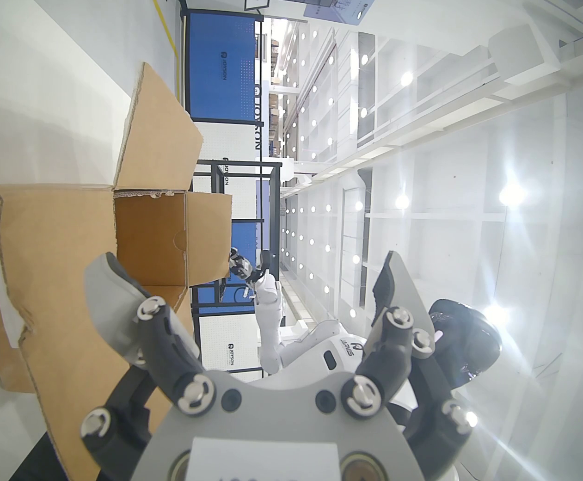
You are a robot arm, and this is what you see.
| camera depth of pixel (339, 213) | 659.6 cm. |
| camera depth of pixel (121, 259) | 47.5 cm. |
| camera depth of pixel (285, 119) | 718.5 cm. |
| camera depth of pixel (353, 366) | 50.7 cm. |
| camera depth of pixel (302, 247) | 800.6 cm. |
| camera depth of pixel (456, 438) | 6.0 cm. |
